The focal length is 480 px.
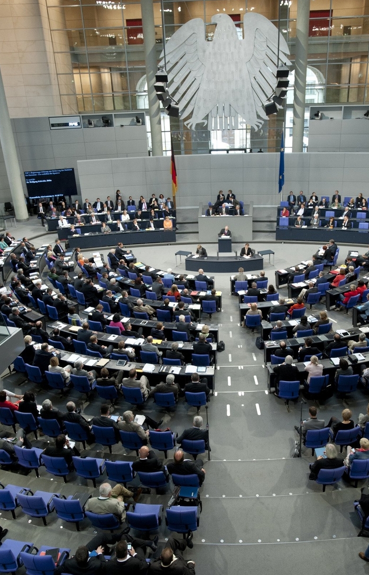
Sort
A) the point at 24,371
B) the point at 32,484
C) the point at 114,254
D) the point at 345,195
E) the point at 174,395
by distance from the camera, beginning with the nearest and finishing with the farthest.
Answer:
the point at 32,484 < the point at 174,395 < the point at 24,371 < the point at 114,254 < the point at 345,195

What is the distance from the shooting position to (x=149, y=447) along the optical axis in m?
8.68

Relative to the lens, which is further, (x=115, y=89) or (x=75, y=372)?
(x=115, y=89)

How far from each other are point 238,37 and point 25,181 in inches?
536

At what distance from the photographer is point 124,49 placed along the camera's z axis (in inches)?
1127

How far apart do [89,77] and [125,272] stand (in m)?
16.7

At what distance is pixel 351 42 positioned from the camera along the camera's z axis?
2723cm

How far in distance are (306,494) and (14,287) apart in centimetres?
1142

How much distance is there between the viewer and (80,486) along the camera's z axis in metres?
8.09

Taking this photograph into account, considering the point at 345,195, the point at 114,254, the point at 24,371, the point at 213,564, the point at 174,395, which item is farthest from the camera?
the point at 345,195

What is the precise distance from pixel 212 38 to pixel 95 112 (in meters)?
10.8

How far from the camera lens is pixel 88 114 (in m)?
28.2

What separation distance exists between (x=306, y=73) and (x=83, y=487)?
24.8 metres

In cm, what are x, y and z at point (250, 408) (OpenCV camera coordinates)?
(142, 259, 1012)

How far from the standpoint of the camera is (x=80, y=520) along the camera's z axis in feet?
22.8

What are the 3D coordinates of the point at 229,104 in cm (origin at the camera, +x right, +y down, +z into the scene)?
(207, -825, 2226)

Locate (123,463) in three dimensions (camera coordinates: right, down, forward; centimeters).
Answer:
(-96, 280, 752)

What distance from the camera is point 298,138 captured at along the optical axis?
26.4m

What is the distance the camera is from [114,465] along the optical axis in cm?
756

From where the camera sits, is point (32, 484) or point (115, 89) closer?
point (32, 484)

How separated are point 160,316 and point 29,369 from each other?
4.46 metres

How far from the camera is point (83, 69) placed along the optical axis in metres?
29.2

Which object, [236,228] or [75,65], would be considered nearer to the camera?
[236,228]
